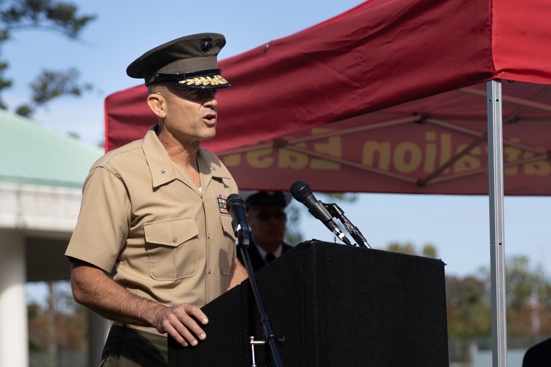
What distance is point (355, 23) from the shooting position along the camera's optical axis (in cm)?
644

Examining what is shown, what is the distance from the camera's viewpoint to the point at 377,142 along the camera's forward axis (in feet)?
35.1

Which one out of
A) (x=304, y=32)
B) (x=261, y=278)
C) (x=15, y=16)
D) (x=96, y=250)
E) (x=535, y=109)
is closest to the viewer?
(x=261, y=278)

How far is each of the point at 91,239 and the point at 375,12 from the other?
6.28 ft

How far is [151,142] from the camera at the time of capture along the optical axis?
5.57 m

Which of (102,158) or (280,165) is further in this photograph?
(280,165)

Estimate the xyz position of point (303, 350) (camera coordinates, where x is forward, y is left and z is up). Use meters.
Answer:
(3.86, -0.07, -0.44)

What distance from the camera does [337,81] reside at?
22.0 ft

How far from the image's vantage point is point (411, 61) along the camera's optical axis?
602 cm

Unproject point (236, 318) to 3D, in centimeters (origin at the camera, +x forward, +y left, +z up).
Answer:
(422, 11, -39)

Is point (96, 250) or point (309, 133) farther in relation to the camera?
point (309, 133)

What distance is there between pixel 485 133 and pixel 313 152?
1227mm

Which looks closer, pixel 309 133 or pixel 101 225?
pixel 101 225

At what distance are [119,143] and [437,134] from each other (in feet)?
9.83

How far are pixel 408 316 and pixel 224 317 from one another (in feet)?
2.07

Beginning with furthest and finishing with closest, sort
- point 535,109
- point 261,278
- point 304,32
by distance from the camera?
1. point 535,109
2. point 304,32
3. point 261,278

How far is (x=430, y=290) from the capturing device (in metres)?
4.83

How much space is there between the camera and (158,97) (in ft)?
18.4

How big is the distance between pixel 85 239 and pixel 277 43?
2467 millimetres

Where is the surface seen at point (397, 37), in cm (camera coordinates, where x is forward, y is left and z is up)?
(614, -51, 60)

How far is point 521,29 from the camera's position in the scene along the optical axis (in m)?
5.46

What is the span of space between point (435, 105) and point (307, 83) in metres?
3.00

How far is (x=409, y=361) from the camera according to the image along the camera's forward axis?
4488 millimetres
